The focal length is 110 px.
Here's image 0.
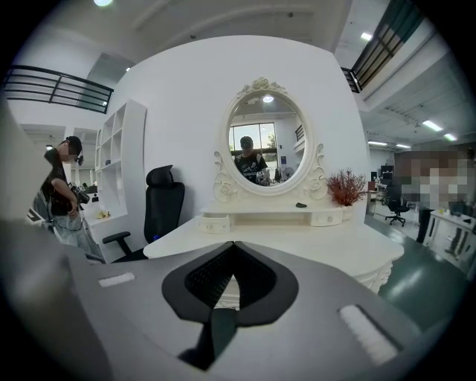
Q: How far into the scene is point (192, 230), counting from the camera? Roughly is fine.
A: Approximately 54 centimeters.
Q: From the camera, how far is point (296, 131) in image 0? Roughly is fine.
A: It's 56 centimeters away.
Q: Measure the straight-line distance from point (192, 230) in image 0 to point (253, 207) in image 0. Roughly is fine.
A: That's roughly 34 centimeters.
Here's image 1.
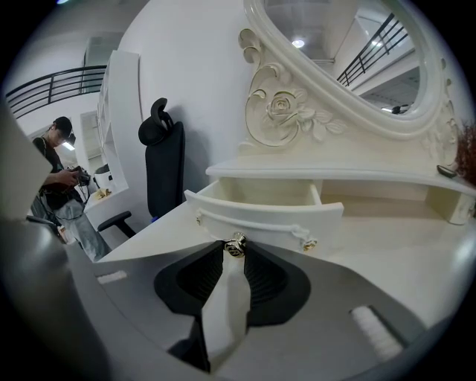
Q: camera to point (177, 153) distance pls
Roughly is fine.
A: I'd say 35 centimeters.
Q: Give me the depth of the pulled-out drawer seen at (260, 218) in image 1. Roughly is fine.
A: Somewhere near 10 centimeters.
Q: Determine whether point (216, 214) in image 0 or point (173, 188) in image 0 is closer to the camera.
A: Going with point (216, 214) in image 0.
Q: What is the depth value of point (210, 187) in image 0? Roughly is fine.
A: The camera is 78 centimeters from point (210, 187) in image 0.
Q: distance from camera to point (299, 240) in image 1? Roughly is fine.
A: The depth is 10 centimeters.
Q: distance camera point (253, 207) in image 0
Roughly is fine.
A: It's 59 centimeters away.
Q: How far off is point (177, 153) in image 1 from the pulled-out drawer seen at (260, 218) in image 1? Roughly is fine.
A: It comes to 37 centimeters.
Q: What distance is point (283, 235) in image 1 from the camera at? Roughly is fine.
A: It's 10 centimeters away.
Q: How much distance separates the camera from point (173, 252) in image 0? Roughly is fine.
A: Looks like 35 centimeters.
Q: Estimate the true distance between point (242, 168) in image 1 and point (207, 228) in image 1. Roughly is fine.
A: Close to 9 centimeters.
